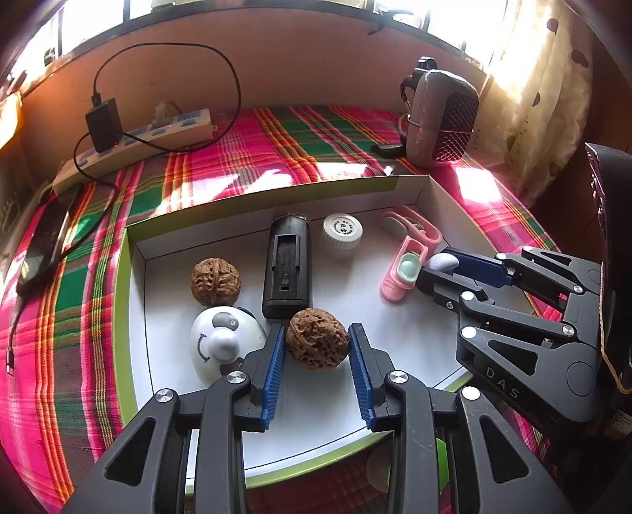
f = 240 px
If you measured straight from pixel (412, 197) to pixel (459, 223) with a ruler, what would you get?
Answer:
approx. 0.052 meters
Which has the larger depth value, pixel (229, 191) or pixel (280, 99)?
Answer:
pixel (280, 99)
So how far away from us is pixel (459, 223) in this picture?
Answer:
approx. 0.173 meters
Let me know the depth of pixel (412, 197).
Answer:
approx. 0.205 meters
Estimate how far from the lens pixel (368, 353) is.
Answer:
approx. 0.094 meters
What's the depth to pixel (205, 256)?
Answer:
approx. 0.153 meters
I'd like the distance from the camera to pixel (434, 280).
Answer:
approx. 0.142 meters
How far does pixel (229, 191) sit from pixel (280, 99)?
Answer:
approx. 0.284 meters
